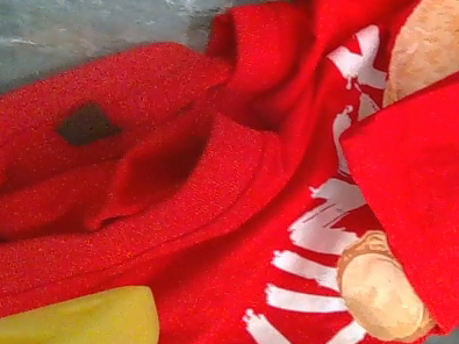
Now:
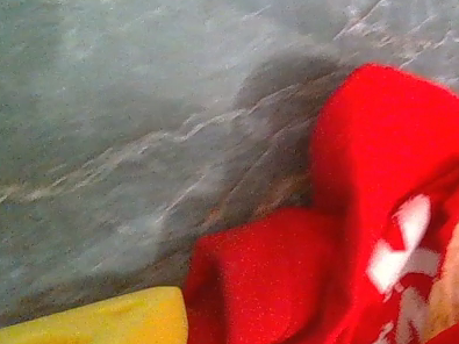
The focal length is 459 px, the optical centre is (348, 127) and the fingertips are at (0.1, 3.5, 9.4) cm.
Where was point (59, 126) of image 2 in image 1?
out of view
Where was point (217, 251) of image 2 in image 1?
[231, 16]
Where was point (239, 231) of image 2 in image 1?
[243, 7]
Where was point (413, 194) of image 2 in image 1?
[366, 22]
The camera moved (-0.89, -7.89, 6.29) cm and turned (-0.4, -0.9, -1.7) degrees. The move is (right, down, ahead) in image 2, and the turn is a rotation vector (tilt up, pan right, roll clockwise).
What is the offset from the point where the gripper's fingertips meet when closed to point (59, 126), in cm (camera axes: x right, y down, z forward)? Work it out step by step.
Match in image 1: out of view, so can't triangulate
Depth by eye: about 10.3 cm
Right of the camera = (x - centre x) * depth / focal length = (59 - 348) * 10.3 / 459 = -6.5 cm
Down from the camera = (y - centre y) * depth / focal length = (126 - 127) * 10.3 / 459 = 0.0 cm
From the fingertips = (right, down, depth) - fingertips = (-6.5, 0.0, 10.3) - (0.1, 3.5, 9.4) = (-6.6, -3.5, 0.9) cm
Between the fingers? no
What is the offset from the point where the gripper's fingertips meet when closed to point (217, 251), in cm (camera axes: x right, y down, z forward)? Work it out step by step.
Match in image 1: (231, 16)
Lens distortion: small
With the camera's turn undone = (231, 16) rotated by (0.4, 0.9, 1.7) degrees = (242, 10)
Disparity in y = 10 - 251 = -241 px
Pixels from centre = 10 - 127 = -117 px
Depth = (focal length * move down - pixels from centre * move ahead) / disparity = (459 * (-7.89) - (-117) * 6.29) / (-241) = (-3621.51 - (-735.93)) / (-241) = -2885.58 / (-241) = 12.0 cm
Right of the camera = (x - centre x) * depth / focal length = (217 - 348) * 12.0 / 459 = -3.4 cm
Down from the camera = (y - centre y) * depth / focal length = (251 - 127) * 12.0 / 459 = 3.2 cm
From the fingertips = (right, down, depth) - fingertips = (-3.4, 3.2, 12.0) - (0.1, 3.5, 9.4) = (-3.5, -0.3, 2.6) cm
Between the fingers? no
